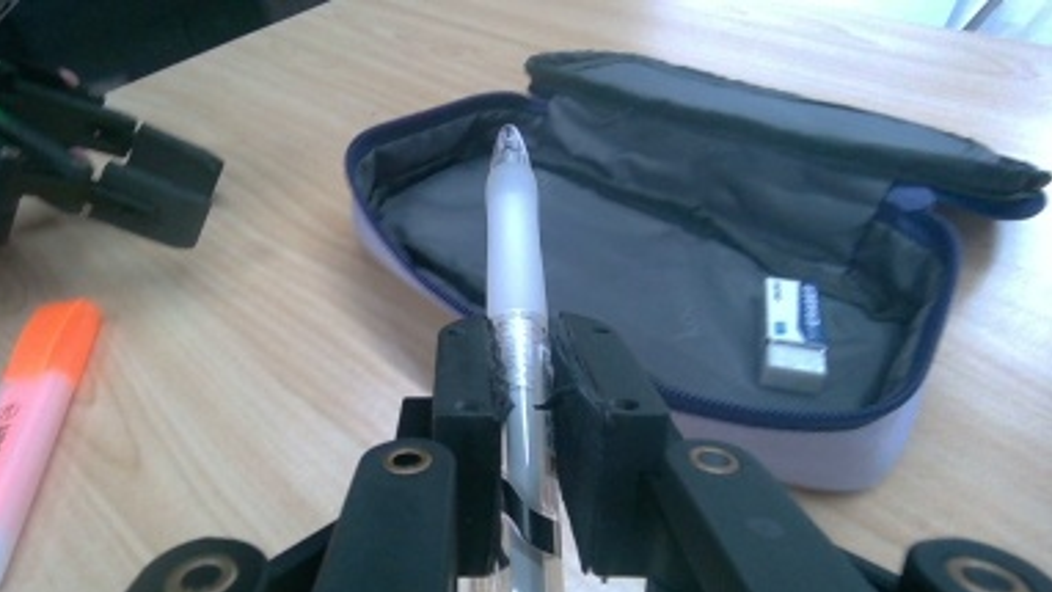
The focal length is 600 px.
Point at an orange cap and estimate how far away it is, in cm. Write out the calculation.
Position in the image: (53, 348)
Opposite edges: (23, 330), (87, 354)
Size in the image = √((87 − 23)² + (354 − 330)²) = 68 px
Real size ≈ 2.5 cm
Depth = focal length × real size ÷ size in the image = 600 × 2.5 ÷ 68 = 22.1 cm
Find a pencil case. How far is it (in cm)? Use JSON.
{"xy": [722, 185], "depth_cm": 25.1}
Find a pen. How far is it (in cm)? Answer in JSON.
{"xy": [516, 287], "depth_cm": 10.2}
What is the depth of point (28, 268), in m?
0.28
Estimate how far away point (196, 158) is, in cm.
28.9
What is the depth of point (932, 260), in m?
0.19
